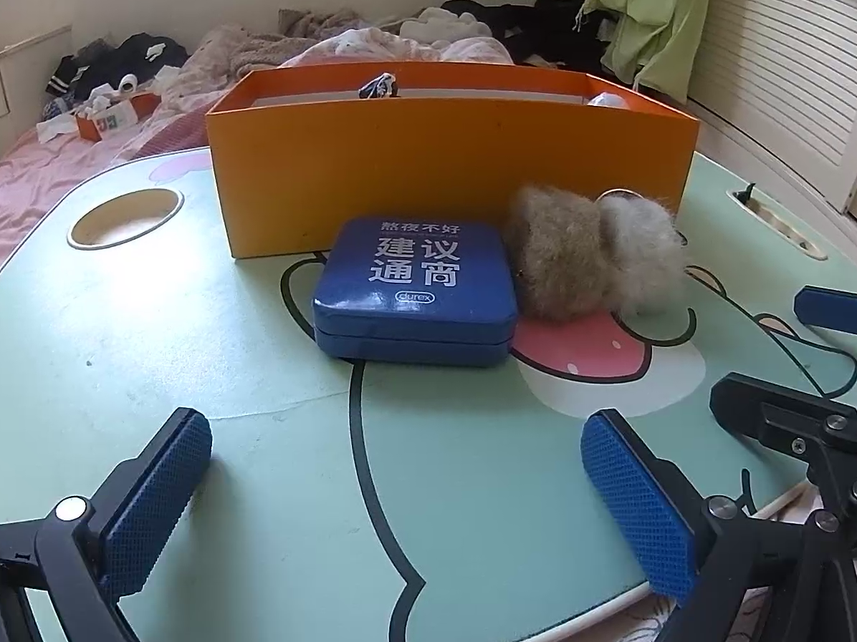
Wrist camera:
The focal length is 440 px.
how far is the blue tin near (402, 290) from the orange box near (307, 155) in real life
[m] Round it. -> about 0.08 m
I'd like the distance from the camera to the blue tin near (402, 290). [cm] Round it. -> about 14 cm
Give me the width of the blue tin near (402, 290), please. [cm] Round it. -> about 7 cm
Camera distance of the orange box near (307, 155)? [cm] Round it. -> about 17 cm
